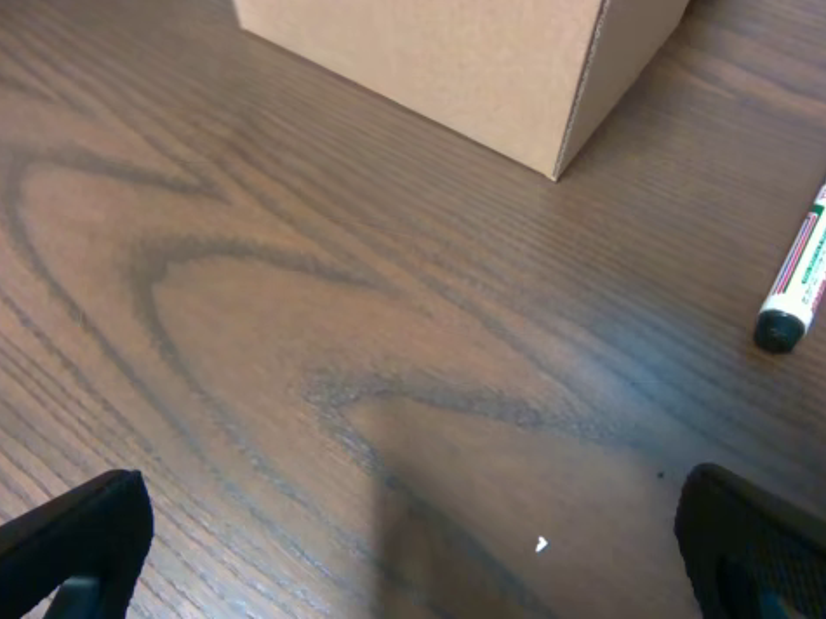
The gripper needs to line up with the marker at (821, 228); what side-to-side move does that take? right: 153 mm
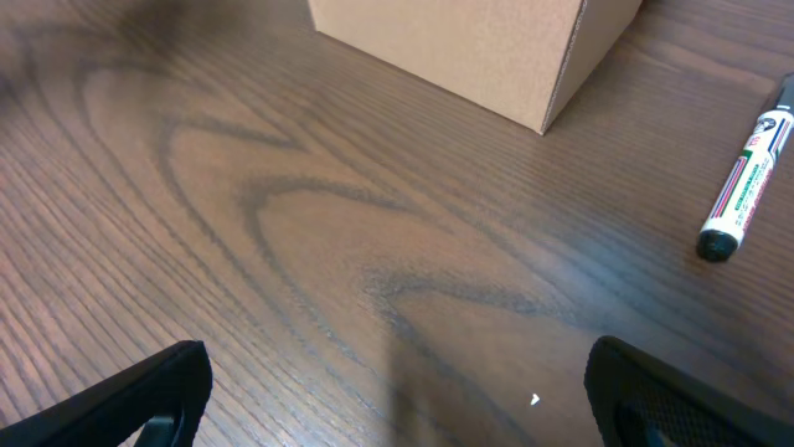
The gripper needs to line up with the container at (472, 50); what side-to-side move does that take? right: 42 mm
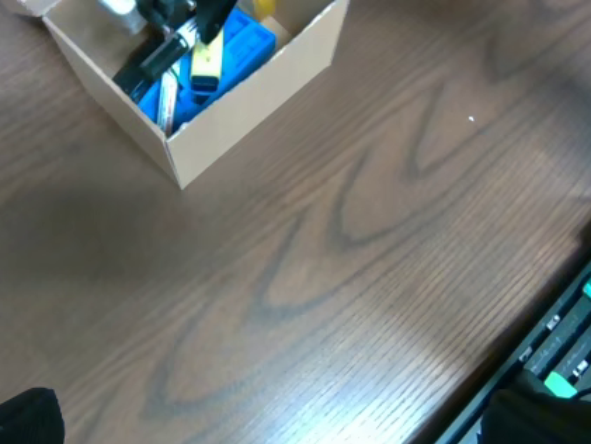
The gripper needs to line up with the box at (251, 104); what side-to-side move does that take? left: 12 mm
